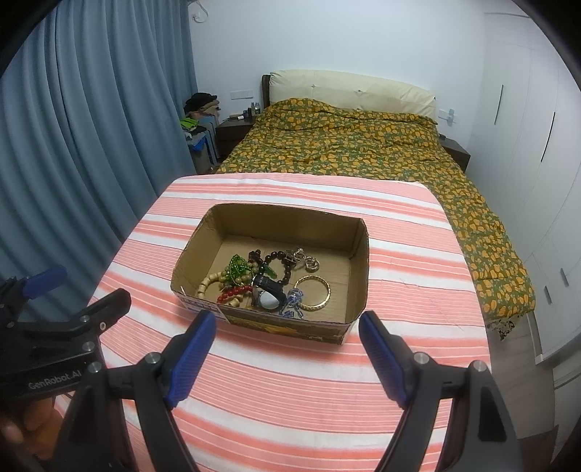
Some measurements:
Input: Find the distance between the surface at x=425, y=226 and the camera.
Output: about 19.0 in
Input: What's the depth of the surface at x=377, y=86 in this frame?
Output: about 59.8 in
Input: What depth would a depth sensor at the camera report for the surface at x=313, y=298?
Output: about 14.8 in
Input: Given the surface at x=117, y=112 and the surface at x=341, y=389, return the one closer to the camera.
Output: the surface at x=341, y=389
Input: From the camera, how far is the surface at x=228, y=175?
Output: about 26.5 in
Input: For this image, determine the depth of the surface at x=213, y=404.
Output: about 10.4 in
